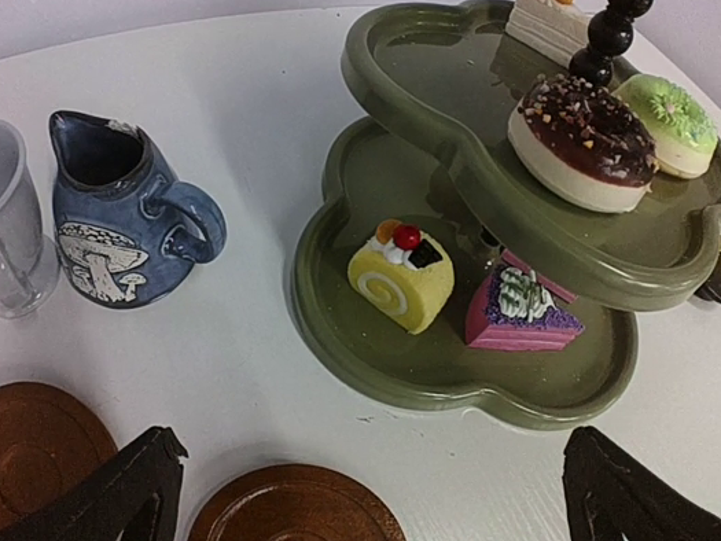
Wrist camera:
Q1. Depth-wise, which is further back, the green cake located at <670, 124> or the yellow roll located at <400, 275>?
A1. yellow roll

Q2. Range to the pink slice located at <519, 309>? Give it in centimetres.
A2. 26.9

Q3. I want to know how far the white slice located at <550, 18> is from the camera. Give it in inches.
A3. 10.3

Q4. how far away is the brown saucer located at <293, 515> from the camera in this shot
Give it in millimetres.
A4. 197

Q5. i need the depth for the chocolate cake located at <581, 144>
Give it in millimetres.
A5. 166

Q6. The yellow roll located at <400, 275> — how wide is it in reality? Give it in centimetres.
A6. 5.6

